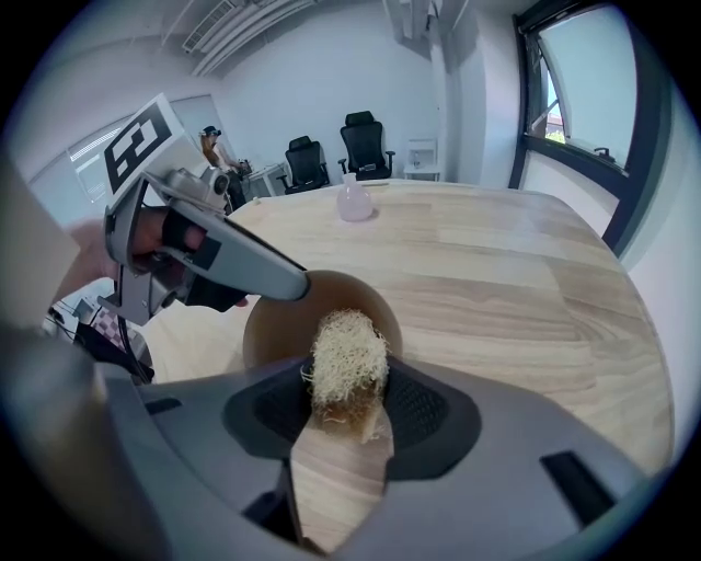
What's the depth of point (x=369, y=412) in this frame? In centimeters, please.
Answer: about 7.9 cm
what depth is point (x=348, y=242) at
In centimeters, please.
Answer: about 29.5 cm
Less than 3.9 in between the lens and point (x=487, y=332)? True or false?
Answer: false
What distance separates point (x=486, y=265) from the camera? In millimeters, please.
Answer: about 195 mm
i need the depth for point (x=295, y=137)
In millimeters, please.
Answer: about 1908 mm
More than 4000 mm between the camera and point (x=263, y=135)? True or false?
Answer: false
